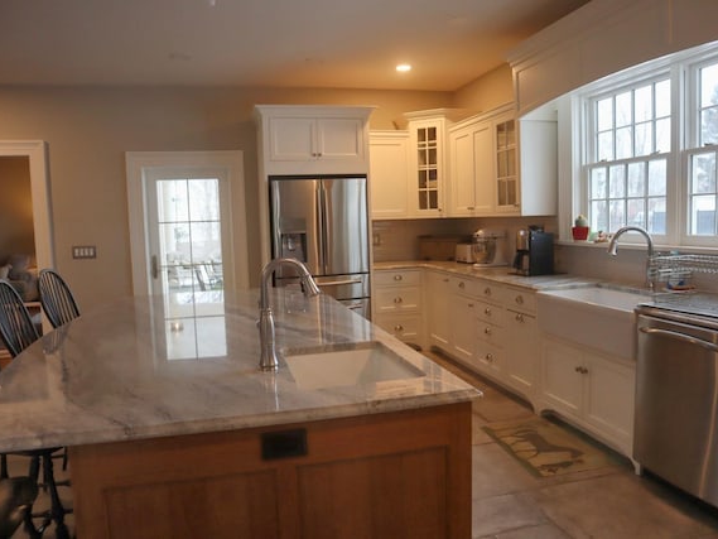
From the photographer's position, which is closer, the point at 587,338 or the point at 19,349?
the point at 19,349

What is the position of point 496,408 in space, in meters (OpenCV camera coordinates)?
(0.94, 0.95, 3.72)

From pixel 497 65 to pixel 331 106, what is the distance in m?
1.50

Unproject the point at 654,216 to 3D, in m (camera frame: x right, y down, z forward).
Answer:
(1.84, -0.33, 3.39)

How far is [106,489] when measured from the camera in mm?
1215

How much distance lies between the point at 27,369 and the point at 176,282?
3.72 meters

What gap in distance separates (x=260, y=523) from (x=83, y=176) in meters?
4.64

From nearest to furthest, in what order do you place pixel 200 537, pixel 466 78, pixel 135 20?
1. pixel 200 537
2. pixel 135 20
3. pixel 466 78

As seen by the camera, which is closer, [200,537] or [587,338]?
[200,537]

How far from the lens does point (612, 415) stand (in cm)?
284

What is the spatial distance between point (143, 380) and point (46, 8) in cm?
277

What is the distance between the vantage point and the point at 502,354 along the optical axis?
3.94 metres

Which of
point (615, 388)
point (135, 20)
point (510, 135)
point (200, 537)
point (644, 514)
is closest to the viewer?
point (200, 537)

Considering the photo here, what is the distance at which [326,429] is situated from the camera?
1301 mm

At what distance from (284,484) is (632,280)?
2.93 m

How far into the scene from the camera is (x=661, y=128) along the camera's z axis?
329cm

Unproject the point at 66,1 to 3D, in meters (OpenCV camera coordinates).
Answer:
(-1.68, -1.54, 3.11)

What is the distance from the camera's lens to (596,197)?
391 cm

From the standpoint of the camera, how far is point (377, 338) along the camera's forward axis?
1978 mm

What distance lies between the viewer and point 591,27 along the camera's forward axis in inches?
127

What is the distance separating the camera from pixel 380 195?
5318mm

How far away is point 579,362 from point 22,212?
8602 mm
